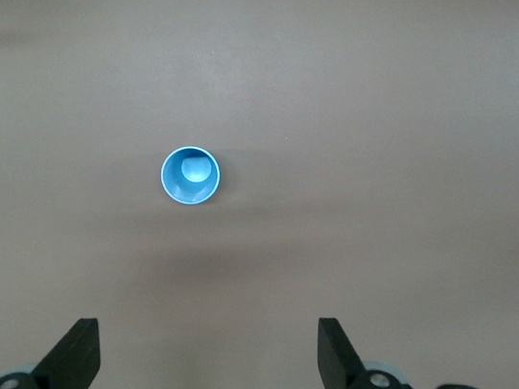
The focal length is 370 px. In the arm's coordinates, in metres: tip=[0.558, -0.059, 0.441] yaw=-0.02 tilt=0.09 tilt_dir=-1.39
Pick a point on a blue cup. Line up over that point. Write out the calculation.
Blue cup: at (190, 169)
Where the gripper would land: (221, 174)
Error right in the picture ~ -0.048 m
Error up in the picture ~ 0.012 m
Picture right, in the arm's axes = (cos(yaw), sin(yaw)) = (cos(-0.02), sin(-0.02)) = (1.000, -0.020)
Picture up, in the arm's axes = (-sin(yaw), cos(yaw)) = (0.020, 1.000)
Move = error right * picture right + error up * picture up = -0.048 * (1.000, -0.020) + 0.012 * (0.020, 1.000) = (-0.048, 0.013) m
Target = tip + move = (0.558, -0.059) + (-0.048, 0.013) = (0.510, -0.046) m
Distance to move = sqrt((-0.048)**2 + 0.013**2) = 0.050 m
Lined up before moving (within 0.02 m)? 0.050 >= 0.02, so no
